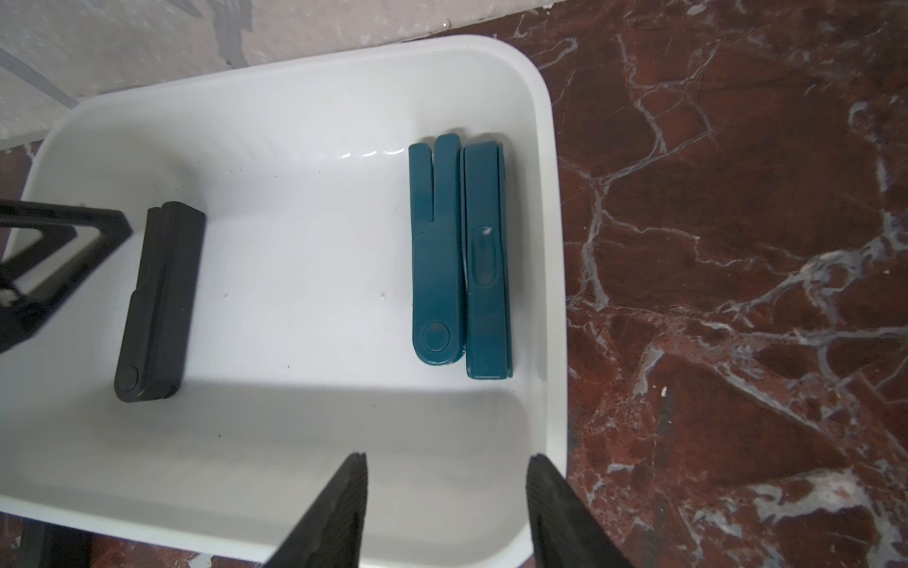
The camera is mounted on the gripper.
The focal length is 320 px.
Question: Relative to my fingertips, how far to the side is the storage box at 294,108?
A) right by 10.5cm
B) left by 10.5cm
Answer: B) left by 10.5cm

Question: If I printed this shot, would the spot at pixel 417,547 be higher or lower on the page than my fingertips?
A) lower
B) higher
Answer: A) lower

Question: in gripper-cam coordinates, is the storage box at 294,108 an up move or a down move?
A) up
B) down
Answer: A) up

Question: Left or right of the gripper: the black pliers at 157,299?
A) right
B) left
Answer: B) left

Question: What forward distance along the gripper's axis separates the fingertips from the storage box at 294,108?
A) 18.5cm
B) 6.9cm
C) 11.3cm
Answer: A) 18.5cm

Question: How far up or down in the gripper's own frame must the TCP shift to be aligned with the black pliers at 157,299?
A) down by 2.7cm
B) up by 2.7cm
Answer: A) down by 2.7cm

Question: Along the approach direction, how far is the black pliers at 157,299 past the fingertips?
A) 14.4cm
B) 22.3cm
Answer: A) 14.4cm

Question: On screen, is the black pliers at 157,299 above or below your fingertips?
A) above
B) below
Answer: A) above

